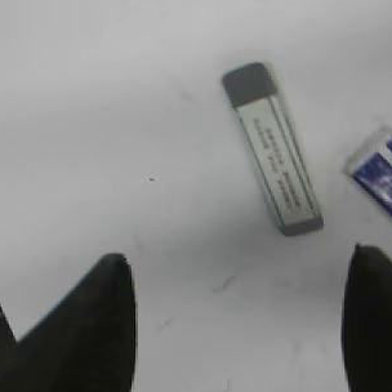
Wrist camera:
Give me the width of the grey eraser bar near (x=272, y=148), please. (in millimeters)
roughly 17 millimeters
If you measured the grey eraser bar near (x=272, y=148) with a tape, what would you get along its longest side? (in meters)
roughly 0.064 meters
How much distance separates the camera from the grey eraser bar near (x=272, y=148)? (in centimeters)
roughly 21.5 centimeters
